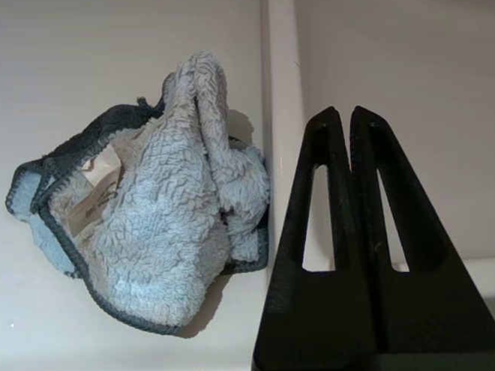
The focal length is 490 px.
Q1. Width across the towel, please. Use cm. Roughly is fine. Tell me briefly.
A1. I'd estimate 12 cm.

